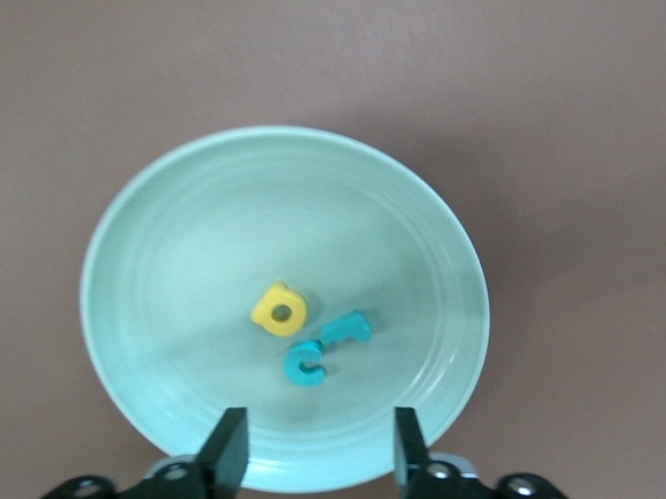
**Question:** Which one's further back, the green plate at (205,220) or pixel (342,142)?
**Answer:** For the green plate at (205,220) versus pixel (342,142), the deeper object is the green plate at (205,220).

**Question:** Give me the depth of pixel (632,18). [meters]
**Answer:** Along the camera's viewing axis, pixel (632,18) is 0.195m out.

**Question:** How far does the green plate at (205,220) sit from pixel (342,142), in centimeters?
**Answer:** The straight-line distance between pixel (342,142) and the green plate at (205,220) is 7.9cm.

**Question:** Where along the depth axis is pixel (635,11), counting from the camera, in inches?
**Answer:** Pixel (635,11) is at a depth of 7.7in.

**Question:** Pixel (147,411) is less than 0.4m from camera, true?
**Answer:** yes

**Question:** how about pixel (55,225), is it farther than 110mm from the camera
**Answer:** yes

